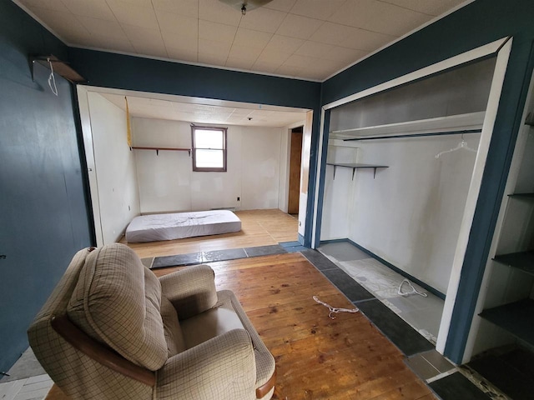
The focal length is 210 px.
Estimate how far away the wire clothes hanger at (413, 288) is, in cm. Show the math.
Opposite edges: (403, 279), (426, 297)
True size ≈ 33.1 cm
Apparent size = √((426 - 403)² + (297 - 279)²) = 29 px
Distance = focal length × true size / apparent size = 210 × 33.1 / 29 = 239.7 cm
